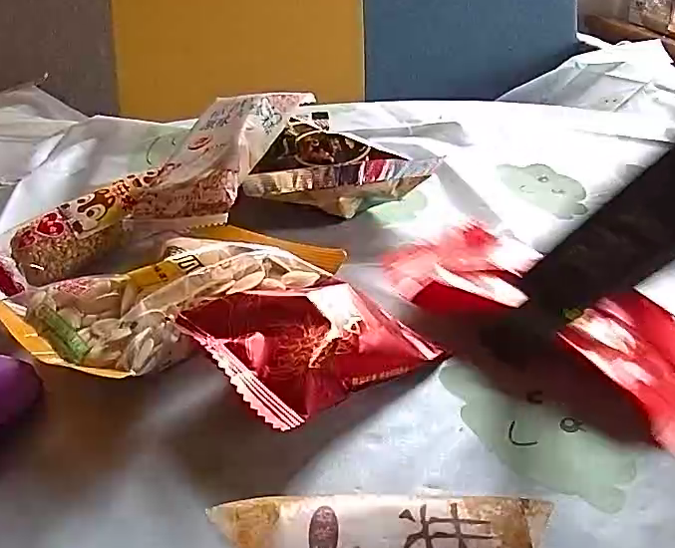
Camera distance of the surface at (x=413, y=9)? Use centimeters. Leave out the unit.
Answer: 92.0
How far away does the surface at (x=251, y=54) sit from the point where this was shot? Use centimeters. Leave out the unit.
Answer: 91.3
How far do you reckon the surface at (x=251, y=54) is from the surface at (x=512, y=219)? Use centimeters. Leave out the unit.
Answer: 73.7
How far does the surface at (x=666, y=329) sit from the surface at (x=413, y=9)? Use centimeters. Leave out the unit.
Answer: 85.7
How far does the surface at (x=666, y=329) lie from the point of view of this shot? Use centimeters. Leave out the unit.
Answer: 18.9
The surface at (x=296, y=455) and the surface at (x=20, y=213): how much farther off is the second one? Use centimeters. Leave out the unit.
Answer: 14.8
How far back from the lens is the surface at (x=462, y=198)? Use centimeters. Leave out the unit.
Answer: 30.3
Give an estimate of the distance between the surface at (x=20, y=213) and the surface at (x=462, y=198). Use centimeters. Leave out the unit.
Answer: 23.0
